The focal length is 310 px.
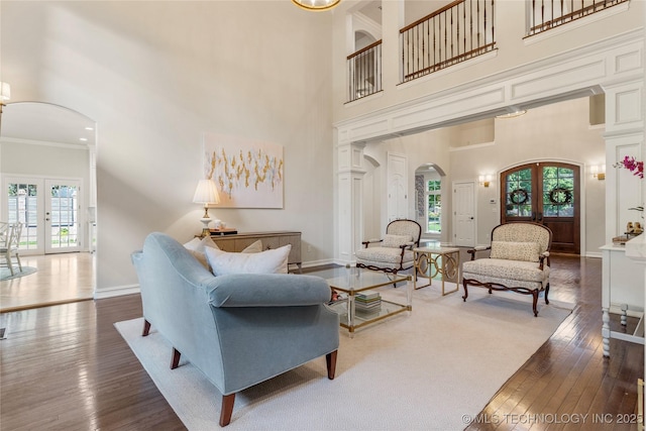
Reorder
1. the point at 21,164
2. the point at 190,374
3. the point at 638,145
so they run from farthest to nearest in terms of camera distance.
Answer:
the point at 21,164
the point at 638,145
the point at 190,374

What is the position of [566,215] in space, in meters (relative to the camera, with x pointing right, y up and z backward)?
(6.24, 0.00, -7.91)

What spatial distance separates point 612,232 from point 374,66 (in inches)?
188

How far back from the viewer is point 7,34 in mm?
3441

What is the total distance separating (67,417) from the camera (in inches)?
65.5

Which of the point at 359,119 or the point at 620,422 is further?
the point at 359,119

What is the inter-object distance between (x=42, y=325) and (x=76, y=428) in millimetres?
1997

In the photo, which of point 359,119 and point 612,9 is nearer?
point 612,9

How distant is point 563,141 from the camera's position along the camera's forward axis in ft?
25.8

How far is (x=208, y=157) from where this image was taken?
4.82 m

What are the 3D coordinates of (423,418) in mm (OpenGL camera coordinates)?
(532, -1075, -1638)

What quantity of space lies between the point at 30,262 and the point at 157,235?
6.91 metres

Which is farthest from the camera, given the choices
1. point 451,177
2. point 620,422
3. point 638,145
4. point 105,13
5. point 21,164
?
point 451,177

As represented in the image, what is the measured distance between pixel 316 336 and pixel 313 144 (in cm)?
481

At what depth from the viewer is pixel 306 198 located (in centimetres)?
608

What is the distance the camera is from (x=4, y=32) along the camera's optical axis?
11.2ft

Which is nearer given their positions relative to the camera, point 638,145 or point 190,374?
point 190,374

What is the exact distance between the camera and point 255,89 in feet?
17.7

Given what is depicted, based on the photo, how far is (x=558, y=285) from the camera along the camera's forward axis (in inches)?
180

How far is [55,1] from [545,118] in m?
10.1

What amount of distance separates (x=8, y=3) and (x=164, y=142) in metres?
2.05

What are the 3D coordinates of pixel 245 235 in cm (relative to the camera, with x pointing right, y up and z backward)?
(-117, -31, -470)

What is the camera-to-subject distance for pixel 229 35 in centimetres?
508
